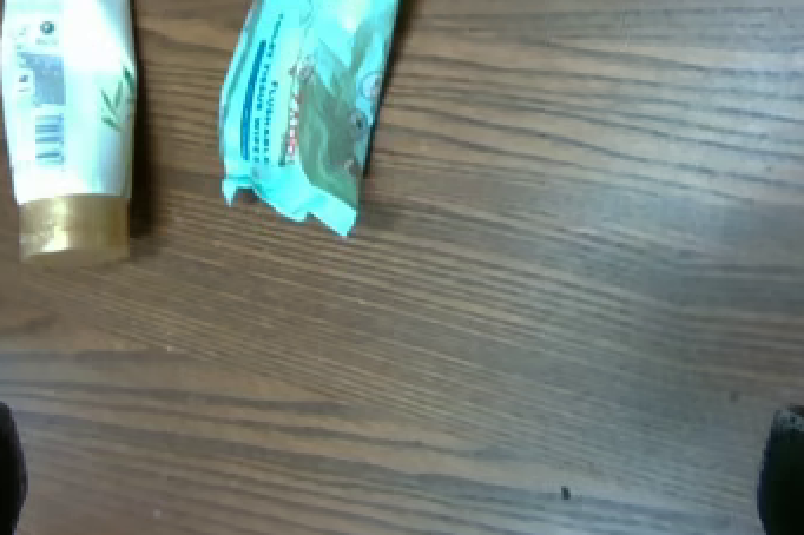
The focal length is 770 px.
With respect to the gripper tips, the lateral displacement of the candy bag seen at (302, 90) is three centimetres to the left.
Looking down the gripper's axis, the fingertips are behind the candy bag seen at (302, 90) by twenty-one centimetres.
